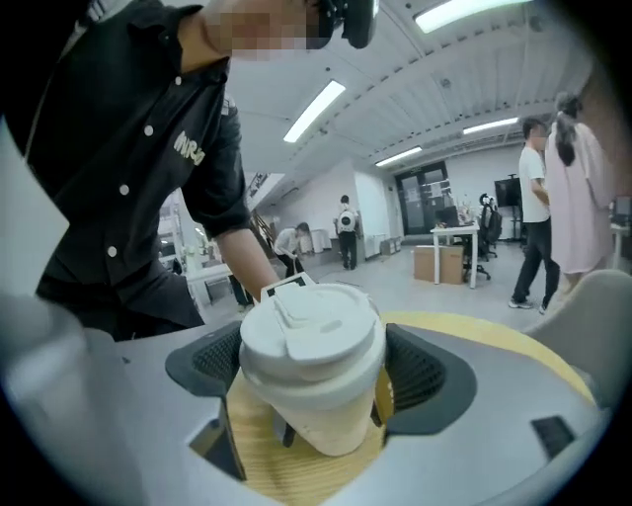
How far back from the lens is the surface at (x=345, y=219)?
3.41 m, roughly.
Could you estimate how far the surface at (x=318, y=126) is from the camera?
About 2.37 m.
Which is the more faraway one, the surface at (x=336, y=202) or the surface at (x=351, y=272)?
The surface at (x=336, y=202) sits farther back.
Checking: how far is the surface at (x=368, y=235) from the surface at (x=336, y=202)?
The distance is about 1.39 m.
